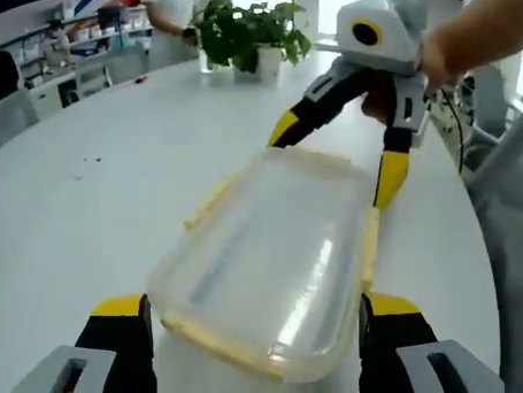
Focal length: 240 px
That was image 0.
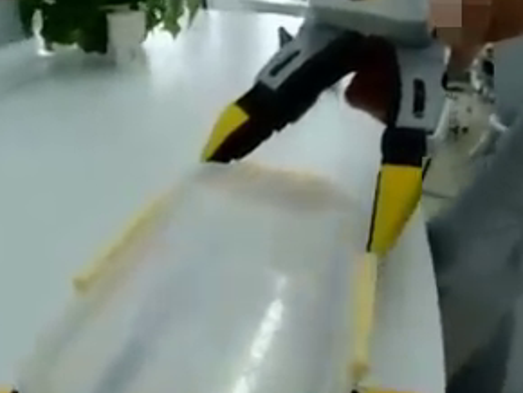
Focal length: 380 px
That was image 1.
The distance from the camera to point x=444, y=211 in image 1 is 33.2 cm.
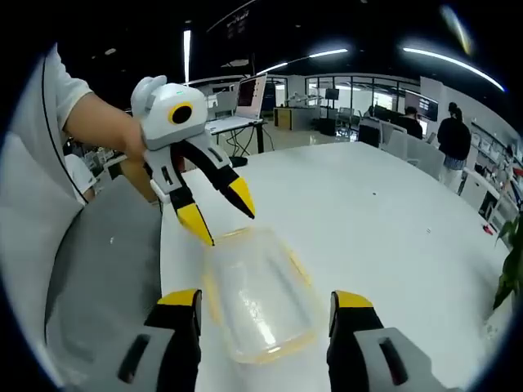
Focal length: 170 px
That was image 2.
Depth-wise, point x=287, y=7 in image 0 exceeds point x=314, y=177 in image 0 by 38.9 cm.
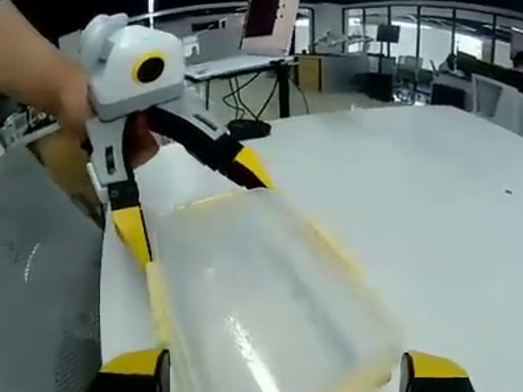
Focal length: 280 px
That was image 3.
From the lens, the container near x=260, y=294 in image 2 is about 23.9 cm away.
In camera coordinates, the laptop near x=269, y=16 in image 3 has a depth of 69.7 cm.
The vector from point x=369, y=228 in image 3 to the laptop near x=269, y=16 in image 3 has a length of 70.8 cm.
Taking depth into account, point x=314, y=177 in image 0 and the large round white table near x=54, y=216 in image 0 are 32.6 cm apart.
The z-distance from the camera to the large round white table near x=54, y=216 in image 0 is 23.6 cm.
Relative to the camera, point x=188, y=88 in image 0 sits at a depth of 67.8 cm.
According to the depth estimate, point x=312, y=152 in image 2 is 75.9 cm from the camera.
